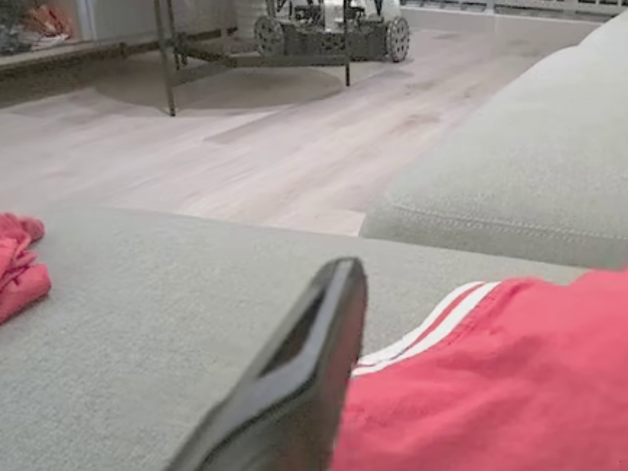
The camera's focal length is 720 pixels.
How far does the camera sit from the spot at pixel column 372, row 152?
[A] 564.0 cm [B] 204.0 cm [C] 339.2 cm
[B] 204.0 cm
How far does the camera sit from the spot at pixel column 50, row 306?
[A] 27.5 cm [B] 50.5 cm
[B] 50.5 cm
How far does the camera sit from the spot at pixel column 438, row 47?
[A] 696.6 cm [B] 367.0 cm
[B] 367.0 cm
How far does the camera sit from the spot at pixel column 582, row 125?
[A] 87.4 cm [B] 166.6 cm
[A] 87.4 cm
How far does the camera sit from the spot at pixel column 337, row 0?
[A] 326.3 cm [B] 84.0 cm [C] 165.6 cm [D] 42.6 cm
[A] 326.3 cm
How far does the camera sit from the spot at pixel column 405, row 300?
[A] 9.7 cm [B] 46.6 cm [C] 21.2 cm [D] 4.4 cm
[B] 46.6 cm
